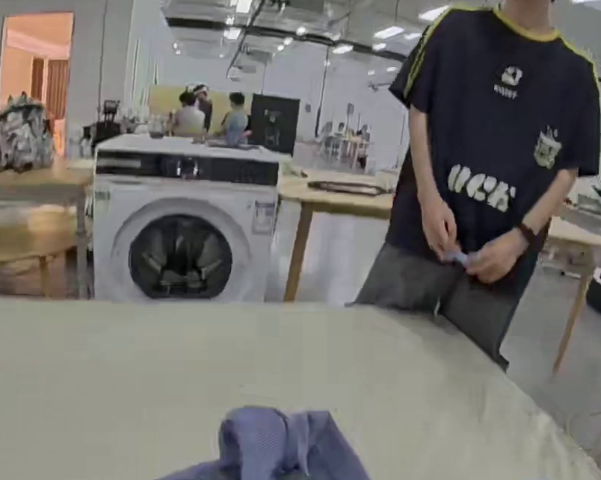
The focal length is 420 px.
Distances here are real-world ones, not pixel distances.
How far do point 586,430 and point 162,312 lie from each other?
6.266ft

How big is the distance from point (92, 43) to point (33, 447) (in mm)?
6189

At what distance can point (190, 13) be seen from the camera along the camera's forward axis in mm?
7111

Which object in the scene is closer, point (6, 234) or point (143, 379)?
point (143, 379)

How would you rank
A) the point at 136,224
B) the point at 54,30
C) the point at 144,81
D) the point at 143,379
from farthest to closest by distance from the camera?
the point at 144,81 → the point at 54,30 → the point at 136,224 → the point at 143,379

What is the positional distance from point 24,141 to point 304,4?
7320 mm

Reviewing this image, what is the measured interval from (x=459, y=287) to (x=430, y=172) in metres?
0.299

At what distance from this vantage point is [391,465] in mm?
504

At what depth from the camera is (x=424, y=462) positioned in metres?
0.515

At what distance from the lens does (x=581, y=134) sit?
846 millimetres

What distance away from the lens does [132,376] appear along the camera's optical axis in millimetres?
602

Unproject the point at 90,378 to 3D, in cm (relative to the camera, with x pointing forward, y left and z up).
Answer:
(57.6, 32.2, -20.9)

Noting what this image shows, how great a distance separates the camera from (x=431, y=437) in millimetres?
568

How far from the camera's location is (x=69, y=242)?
4.920 feet

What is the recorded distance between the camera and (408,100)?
991 mm

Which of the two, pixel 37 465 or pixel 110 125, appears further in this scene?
pixel 110 125

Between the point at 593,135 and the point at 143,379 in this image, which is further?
the point at 593,135

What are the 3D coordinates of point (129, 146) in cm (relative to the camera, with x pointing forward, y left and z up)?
(122.9, 52.0, 29.9)

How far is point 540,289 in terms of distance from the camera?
342.8 centimetres

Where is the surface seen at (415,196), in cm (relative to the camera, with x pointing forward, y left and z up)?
(100.1, -27.5, 10.7)

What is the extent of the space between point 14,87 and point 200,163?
233.76 inches

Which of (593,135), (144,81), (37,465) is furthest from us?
(144,81)

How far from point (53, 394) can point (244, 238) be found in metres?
0.901
